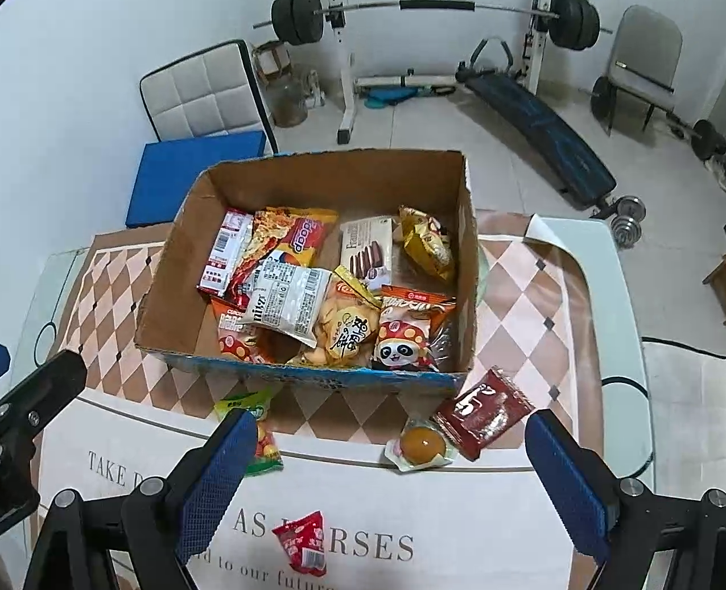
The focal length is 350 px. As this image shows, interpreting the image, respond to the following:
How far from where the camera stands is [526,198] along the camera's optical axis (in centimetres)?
141.6

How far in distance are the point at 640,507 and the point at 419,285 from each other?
36.9 centimetres

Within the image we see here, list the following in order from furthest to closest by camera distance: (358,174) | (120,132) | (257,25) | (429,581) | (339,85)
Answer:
(339,85) > (257,25) > (120,132) > (358,174) > (429,581)

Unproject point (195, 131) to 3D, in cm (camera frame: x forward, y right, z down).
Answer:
(102.7, -58.8, -56.6)

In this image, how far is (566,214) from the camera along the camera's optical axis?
4.427ft

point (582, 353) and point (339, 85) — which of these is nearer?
point (582, 353)

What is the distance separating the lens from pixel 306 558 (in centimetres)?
29.0

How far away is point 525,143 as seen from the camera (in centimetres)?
158.3

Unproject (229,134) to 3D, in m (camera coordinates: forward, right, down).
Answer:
(0.997, -0.438, -0.517)

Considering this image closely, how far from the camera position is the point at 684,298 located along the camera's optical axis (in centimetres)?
103.5

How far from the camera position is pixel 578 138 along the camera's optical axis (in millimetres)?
1348

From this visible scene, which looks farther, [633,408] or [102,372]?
[102,372]

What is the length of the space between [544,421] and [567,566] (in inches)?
13.81

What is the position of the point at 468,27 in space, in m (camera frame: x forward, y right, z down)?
(1.426, 0.521, -1.453)

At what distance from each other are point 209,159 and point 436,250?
89.3cm

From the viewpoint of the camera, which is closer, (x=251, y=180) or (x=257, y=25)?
(x=251, y=180)

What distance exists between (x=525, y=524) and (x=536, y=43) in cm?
189.5

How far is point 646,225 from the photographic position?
1.226 meters

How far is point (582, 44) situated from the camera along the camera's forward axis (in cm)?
102.4

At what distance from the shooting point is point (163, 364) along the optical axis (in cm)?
43.7

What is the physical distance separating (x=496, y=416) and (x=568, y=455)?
28.3cm

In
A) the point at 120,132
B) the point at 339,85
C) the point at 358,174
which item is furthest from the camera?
the point at 339,85

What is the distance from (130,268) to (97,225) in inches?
18.68
